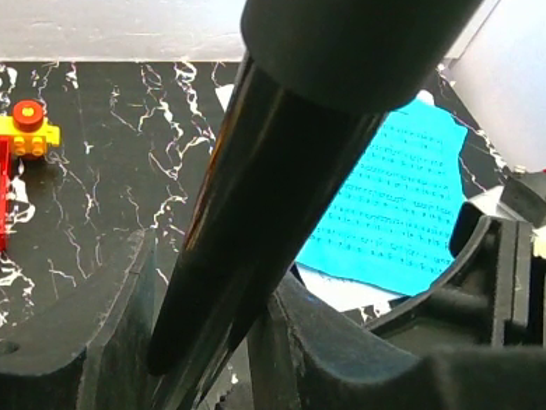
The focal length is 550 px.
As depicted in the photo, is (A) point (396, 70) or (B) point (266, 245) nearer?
(A) point (396, 70)

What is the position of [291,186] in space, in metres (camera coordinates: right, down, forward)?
(0.003, -0.003, 0.080)

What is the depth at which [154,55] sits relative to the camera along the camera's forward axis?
2.094 ft

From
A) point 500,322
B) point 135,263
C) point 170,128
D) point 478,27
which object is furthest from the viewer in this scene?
point 478,27

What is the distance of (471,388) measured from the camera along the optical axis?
3.4 centimetres

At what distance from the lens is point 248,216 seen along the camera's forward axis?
0.280ft

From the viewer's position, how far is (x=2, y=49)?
56.0 centimetres

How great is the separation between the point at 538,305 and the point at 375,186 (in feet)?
1.374

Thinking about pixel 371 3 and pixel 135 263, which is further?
pixel 135 263

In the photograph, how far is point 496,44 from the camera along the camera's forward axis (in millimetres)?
767

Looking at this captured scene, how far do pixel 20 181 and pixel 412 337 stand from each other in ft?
1.344

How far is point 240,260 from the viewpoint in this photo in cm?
9.3

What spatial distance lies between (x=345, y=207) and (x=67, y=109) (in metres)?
0.308

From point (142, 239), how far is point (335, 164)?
72mm

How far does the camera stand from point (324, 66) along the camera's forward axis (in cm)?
6.3

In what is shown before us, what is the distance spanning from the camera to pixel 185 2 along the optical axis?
0.600 meters

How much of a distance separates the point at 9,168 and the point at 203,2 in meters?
0.288

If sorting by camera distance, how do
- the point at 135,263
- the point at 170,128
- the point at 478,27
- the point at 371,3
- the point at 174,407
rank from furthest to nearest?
the point at 478,27 > the point at 170,128 > the point at 174,407 > the point at 135,263 > the point at 371,3

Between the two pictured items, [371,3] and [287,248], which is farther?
[287,248]

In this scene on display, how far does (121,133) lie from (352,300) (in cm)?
28.4

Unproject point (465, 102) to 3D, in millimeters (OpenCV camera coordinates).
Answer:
(274, -148, 820)

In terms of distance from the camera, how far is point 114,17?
0.581 m

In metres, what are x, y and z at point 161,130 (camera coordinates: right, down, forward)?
(-0.119, -0.080, 0.577)
